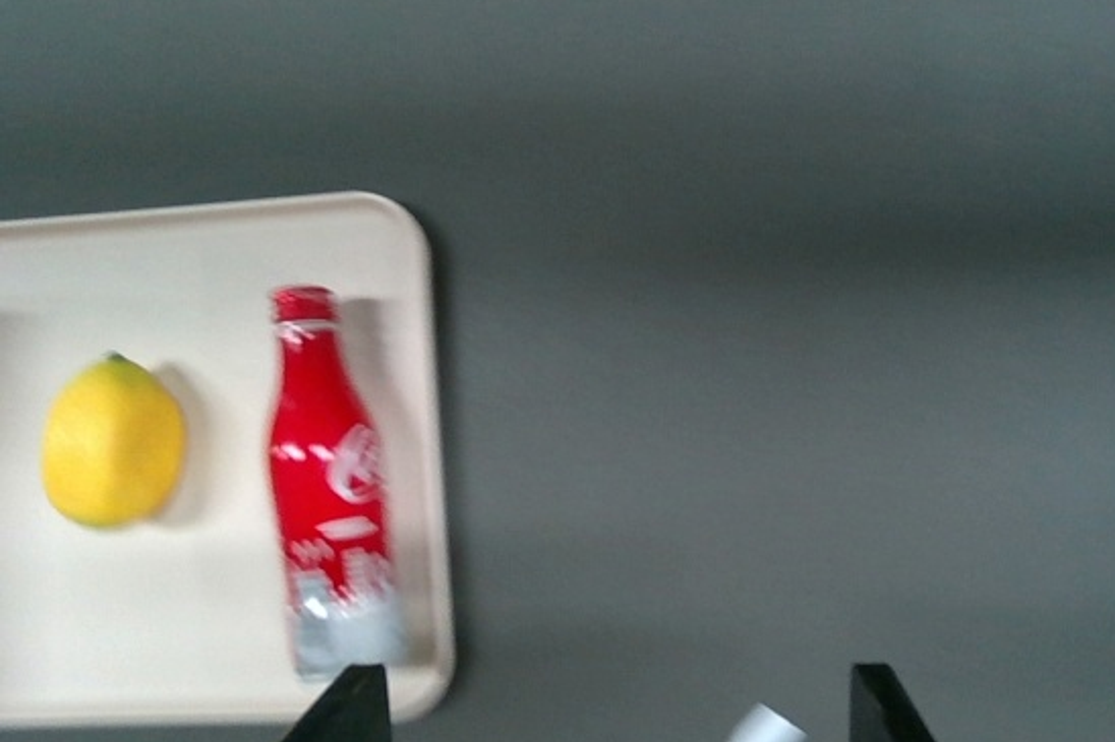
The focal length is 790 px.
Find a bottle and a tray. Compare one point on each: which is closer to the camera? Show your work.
Bottle: pixel (322, 448), depth: about 36.5 cm
Tray: pixel (143, 623), depth: about 41.5 cm
Comparison: 36.5 < 41.5
Closer to the camera: bottle
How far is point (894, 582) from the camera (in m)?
0.39
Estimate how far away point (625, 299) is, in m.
0.40
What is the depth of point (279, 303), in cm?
37.3
